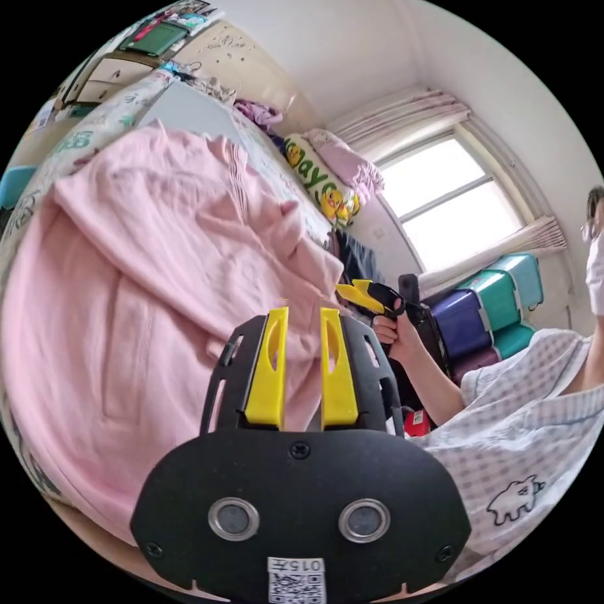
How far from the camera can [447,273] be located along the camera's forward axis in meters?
1.292

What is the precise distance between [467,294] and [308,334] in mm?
1275

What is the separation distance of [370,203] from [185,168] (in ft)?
6.313

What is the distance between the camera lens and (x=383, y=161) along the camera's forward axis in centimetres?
173.4

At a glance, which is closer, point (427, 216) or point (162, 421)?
point (162, 421)

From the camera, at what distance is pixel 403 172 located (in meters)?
1.705

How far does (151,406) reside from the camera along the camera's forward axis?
0.095 metres

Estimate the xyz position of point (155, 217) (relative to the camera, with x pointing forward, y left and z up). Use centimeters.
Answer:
(16.9, 17.8, 10.4)

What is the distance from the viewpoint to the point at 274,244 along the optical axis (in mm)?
391

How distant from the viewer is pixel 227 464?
1.53 inches

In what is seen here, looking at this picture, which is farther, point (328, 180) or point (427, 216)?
point (427, 216)

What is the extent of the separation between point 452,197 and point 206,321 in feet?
8.270

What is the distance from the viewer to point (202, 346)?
167mm

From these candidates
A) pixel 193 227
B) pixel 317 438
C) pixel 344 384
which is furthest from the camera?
pixel 193 227

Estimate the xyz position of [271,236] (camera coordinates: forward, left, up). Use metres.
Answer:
(0.387, 0.066, 0.144)

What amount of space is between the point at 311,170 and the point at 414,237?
1.303 metres

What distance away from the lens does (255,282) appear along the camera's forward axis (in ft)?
0.944

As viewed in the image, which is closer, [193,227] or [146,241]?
[146,241]

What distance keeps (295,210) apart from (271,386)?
42.2 centimetres

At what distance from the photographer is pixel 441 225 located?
1.578m

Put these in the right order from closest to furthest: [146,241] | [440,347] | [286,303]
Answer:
1. [146,241]
2. [286,303]
3. [440,347]

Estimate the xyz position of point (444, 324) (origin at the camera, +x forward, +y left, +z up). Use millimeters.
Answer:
(1024, -968, -146)

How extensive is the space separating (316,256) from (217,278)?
23.6 centimetres
